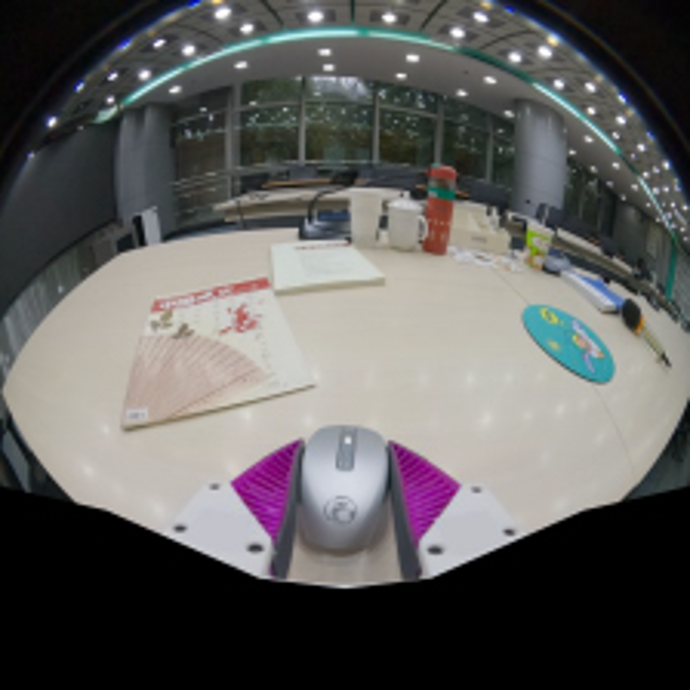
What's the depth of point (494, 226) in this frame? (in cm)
Roughly 69.3 cm.
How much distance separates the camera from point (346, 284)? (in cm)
Roughly 43.2 cm.
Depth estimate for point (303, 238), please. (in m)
Roughly 0.651 m.
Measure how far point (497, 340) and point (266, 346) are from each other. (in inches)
Roughly 11.9 in.
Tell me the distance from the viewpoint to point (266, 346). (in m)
Roughly 0.301 m.
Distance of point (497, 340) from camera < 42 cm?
Yes.
